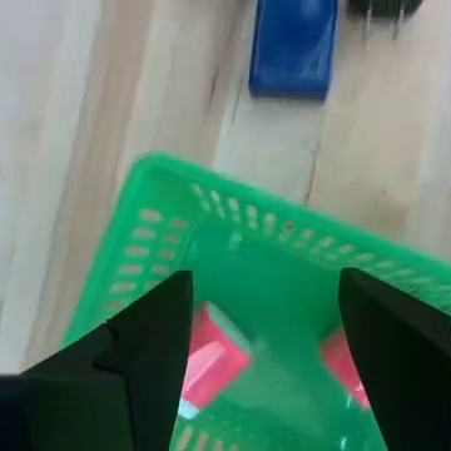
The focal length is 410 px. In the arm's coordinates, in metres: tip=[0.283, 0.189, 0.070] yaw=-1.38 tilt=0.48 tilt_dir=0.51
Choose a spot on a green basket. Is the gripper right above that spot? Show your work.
Green basket: pixel (266, 251)
Spot straight below the gripper: (289, 278)
Gap right in the picture ≈ -0.010 m
Gap up in the picture ≈ 0.013 m
Picture right, in the arm's axes = (cos(yaw), sin(yaw)) = (cos(-1.38), sin(-1.38)) = (0.190, -0.982)
Picture up, in the arm's axes = (-sin(yaw), cos(yaw)) = (0.982, 0.190)
Move = gap right × picture right + gap up × picture up = -0.010 × (0.190, -0.982) + 0.013 × (0.982, 0.190) = (0.011, 0.012) m
Goal = tip + move = (0.283, 0.189) + (0.011, 0.012) = (0.294, 0.201) m
Length of the move = √(0.011² + 0.012²) = 0.016 m
Lined up (within 0.02 m)? 0.016 < 0.02, so yes
